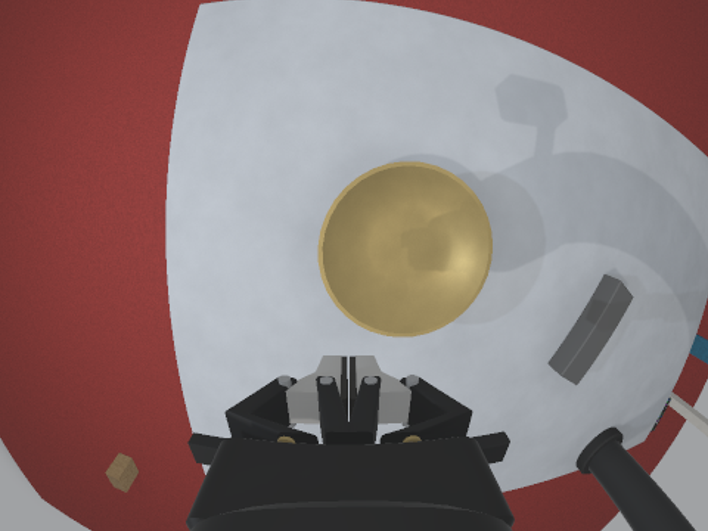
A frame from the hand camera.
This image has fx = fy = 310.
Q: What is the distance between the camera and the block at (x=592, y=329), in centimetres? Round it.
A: 23 centimetres.
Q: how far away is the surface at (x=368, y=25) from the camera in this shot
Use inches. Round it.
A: 7 inches.
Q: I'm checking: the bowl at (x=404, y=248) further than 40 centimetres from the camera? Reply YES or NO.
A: NO.
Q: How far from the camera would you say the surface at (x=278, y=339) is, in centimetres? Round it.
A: 24 centimetres.
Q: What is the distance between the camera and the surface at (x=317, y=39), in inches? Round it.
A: 7 inches.
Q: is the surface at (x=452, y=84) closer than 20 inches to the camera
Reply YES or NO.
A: YES.
